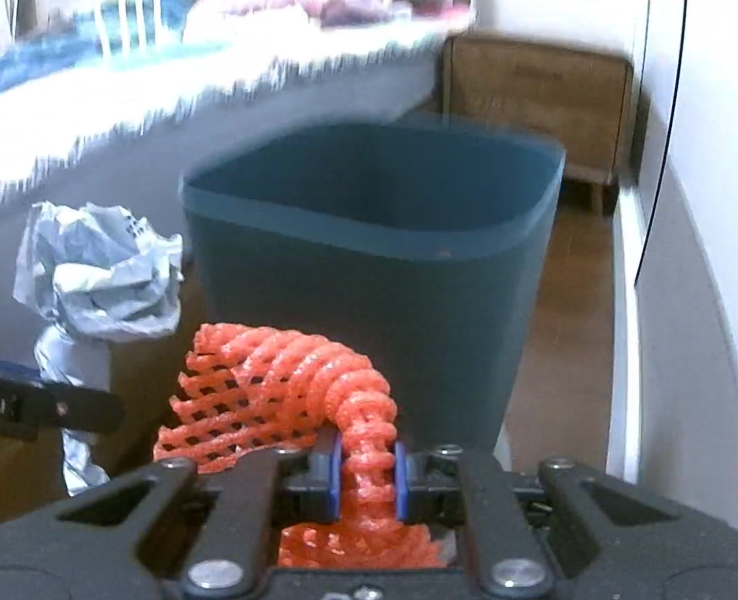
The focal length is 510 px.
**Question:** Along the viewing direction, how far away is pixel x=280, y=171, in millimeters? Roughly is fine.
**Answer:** 398 millimeters

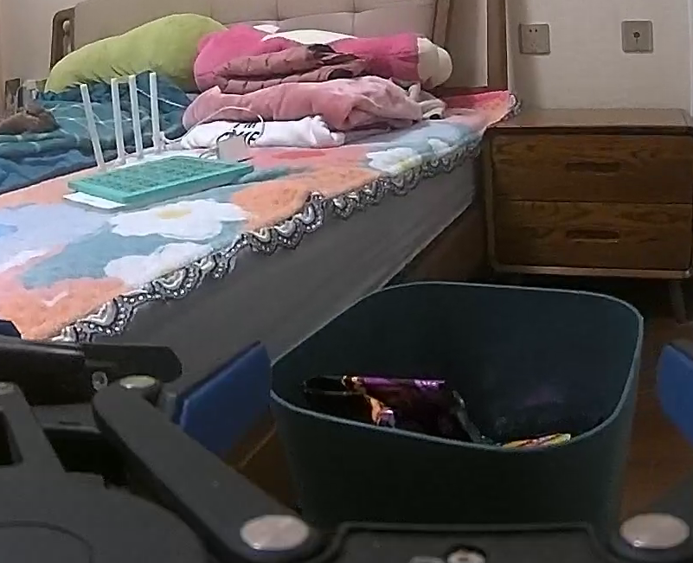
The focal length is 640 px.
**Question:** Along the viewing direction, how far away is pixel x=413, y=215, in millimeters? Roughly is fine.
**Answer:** 1081 millimeters

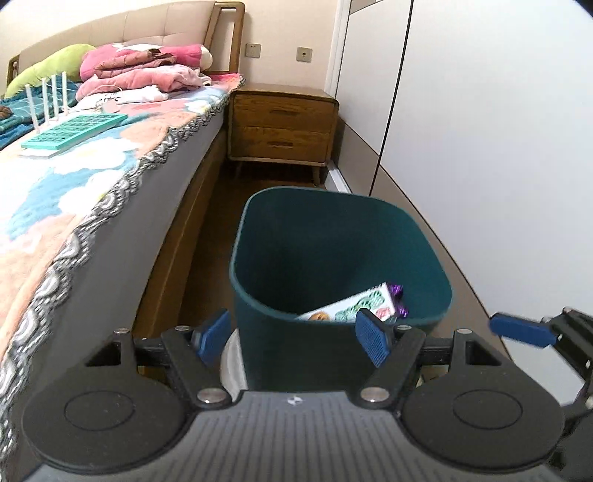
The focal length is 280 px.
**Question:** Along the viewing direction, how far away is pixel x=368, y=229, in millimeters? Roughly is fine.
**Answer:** 402 millimeters

